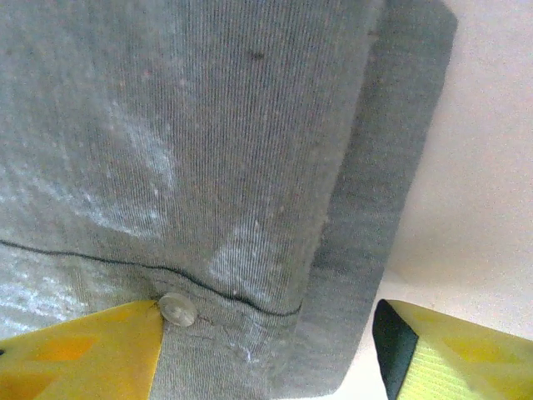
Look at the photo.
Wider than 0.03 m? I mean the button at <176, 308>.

no

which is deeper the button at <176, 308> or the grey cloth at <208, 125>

button

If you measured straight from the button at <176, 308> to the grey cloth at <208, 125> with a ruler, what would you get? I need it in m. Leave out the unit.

0.054

